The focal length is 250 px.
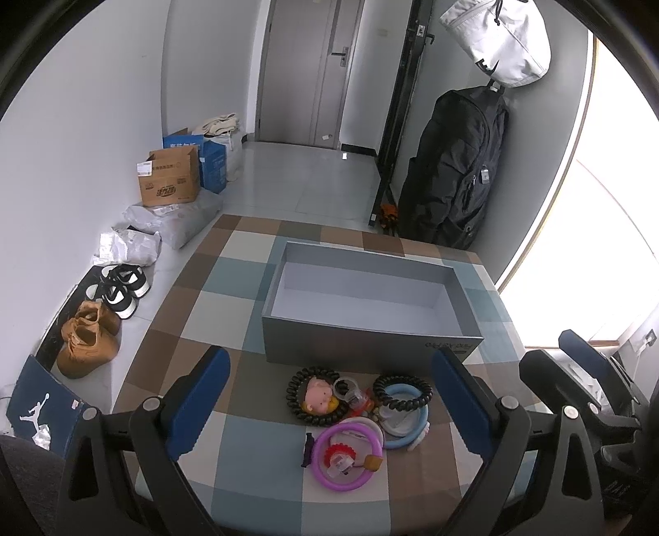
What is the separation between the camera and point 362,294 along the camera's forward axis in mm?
281

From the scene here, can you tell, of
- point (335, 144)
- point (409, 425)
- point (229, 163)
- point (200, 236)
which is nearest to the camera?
point (409, 425)

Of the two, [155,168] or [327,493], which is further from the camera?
[155,168]

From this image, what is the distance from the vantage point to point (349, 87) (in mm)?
1844

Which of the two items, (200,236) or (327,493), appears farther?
(200,236)

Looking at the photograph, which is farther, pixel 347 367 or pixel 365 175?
pixel 365 175

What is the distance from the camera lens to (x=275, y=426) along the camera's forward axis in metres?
0.171

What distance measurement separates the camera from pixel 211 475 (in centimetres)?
12.9

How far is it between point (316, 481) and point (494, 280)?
0.517 meters

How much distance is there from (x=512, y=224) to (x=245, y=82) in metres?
2.388

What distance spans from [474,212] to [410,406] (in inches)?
19.40

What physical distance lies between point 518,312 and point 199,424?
2.117 ft

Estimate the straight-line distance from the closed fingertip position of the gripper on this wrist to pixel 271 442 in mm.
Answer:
101

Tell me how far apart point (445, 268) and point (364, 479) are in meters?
0.217

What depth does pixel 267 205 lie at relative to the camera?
129.3 centimetres

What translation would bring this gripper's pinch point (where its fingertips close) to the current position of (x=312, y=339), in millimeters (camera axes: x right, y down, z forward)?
(-12, 9, 56)

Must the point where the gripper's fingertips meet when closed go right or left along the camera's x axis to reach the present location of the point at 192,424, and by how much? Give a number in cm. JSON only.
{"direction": "left", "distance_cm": 4.5}

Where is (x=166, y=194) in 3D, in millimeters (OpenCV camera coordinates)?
(-704, -375, 893)

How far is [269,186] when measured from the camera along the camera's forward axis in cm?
146.2

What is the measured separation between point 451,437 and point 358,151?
2.572 metres

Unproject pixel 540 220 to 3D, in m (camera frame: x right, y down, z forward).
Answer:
(0.401, -0.116, 0.347)

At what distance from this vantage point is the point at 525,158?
1.170 ft

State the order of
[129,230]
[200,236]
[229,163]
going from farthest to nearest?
[229,163] > [200,236] > [129,230]

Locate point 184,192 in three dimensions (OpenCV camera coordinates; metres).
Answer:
(-0.625, -0.385, 0.923)

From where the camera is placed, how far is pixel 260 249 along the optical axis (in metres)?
0.328

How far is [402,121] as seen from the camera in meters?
0.861

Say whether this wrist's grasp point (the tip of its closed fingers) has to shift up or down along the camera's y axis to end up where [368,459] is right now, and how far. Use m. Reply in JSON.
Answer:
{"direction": "down", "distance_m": 0.091}
